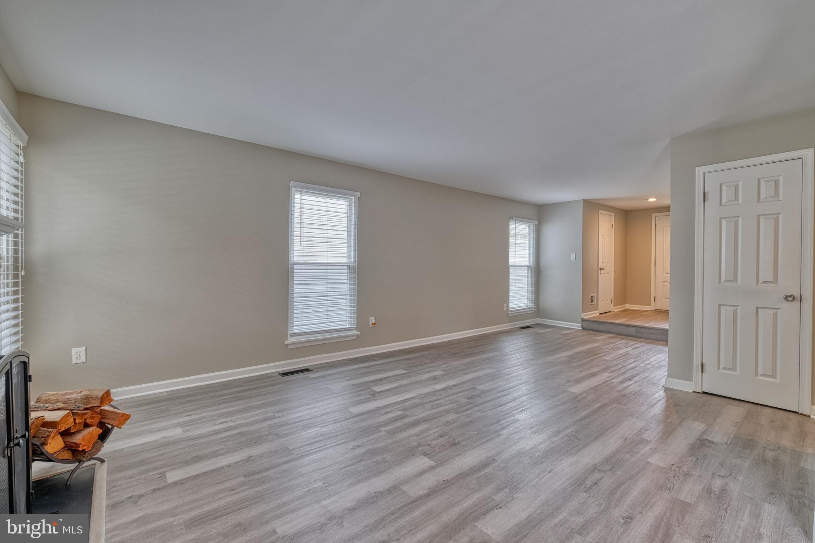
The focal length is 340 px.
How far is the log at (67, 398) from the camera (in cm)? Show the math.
Edge pixels: (32, 403), (113, 400)
True span ~ 45.6 cm
Apparent span = sqrt((113 - 32)**2 + (403 - 400)**2) = 81 px
Depth = focal length * true span / apparent span = 340 * 45.6 / 81 = 191.4 cm
